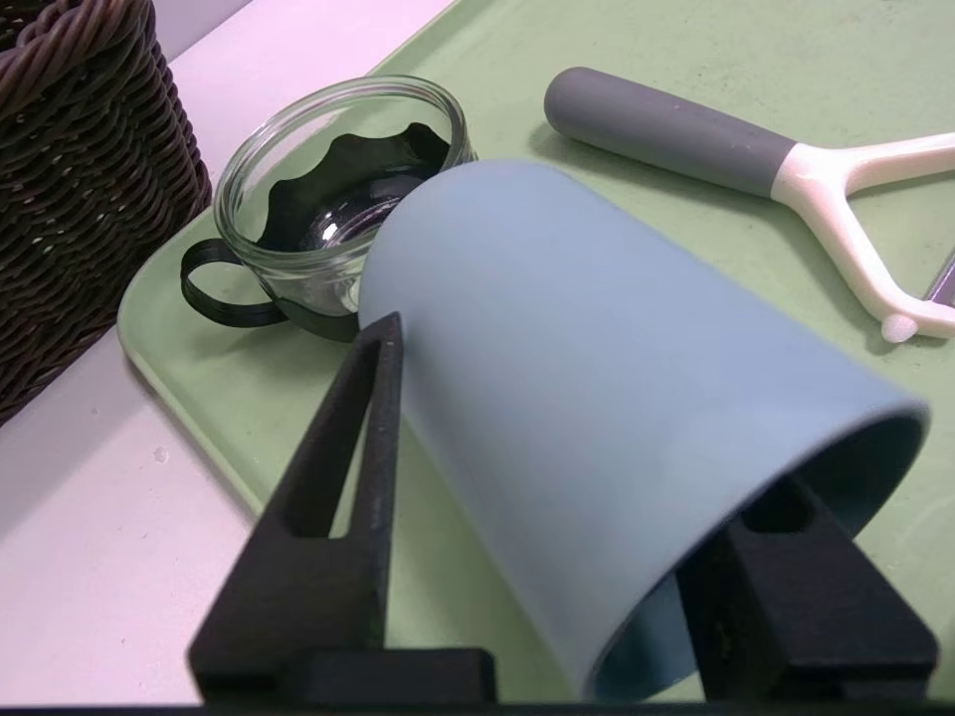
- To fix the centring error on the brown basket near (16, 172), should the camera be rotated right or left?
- left
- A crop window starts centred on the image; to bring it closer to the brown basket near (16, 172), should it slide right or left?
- left
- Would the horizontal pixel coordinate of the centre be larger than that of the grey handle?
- no
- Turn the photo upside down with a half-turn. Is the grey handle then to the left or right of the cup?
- left
